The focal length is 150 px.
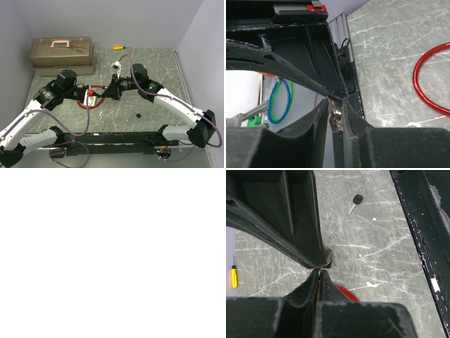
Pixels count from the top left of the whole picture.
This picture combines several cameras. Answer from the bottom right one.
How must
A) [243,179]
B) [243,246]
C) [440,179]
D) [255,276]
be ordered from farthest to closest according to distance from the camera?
1. [243,246]
2. [255,276]
3. [440,179]
4. [243,179]

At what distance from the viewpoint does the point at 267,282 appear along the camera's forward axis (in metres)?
0.553

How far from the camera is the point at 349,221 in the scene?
1.486ft

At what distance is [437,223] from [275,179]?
367 mm

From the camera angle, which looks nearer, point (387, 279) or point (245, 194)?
point (245, 194)

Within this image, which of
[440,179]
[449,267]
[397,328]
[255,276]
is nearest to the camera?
[397,328]

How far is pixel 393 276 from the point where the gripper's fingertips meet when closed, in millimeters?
278

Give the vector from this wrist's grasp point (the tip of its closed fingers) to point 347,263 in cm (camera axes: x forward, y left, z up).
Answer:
(28.5, -4.3, -1.0)

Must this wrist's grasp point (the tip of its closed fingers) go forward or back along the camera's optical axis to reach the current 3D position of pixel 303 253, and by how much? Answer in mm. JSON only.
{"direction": "back", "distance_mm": 26}

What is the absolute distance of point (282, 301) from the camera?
0.115 feet

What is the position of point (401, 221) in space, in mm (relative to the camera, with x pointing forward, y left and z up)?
(392, -160, 82)

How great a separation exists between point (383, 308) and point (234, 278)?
755 mm

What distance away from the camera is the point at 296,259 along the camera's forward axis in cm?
13.6

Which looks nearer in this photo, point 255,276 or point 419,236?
point 419,236

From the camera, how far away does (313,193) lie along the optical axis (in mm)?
125

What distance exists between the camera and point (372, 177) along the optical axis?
0.446m

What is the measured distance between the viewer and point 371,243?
0.415 m

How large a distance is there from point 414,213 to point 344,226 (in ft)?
0.602

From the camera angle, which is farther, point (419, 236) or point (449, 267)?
point (419, 236)

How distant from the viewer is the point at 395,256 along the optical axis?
38.4 centimetres

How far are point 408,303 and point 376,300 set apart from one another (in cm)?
7.0

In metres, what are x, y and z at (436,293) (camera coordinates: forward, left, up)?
(0.337, -0.212, -0.085)

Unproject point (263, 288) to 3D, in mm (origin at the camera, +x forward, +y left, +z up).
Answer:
(559, 287, -132)

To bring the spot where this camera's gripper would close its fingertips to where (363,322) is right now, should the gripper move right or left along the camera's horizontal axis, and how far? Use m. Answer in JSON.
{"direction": "right", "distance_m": 0.022}

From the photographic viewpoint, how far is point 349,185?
475 mm

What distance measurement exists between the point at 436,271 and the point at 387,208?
19.3 cm

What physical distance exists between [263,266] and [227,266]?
19.8cm
